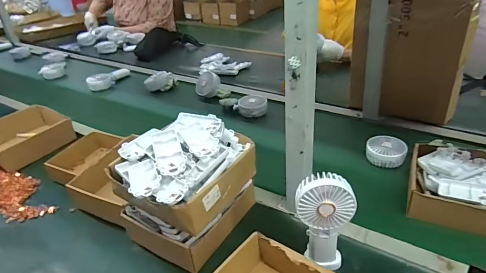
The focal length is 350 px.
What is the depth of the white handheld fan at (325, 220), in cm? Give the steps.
Opposite edges: (329, 171), (329, 269)
True span: about 15.7 cm
Span in pixels = 269 - 171 = 98 px
Depth = focal length * true span / span in pixels = 350 * 15.7 / 98 = 56.1 cm
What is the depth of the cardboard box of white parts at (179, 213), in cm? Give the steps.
Opposite edges: (112, 191), (255, 150)
True span: about 27.4 cm
Span in pixels = sqrt((255 - 112)^2 + (191 - 150)^2) = 149 px
Depth = focal length * true span / span in pixels = 350 * 27.4 / 149 = 64.4 cm
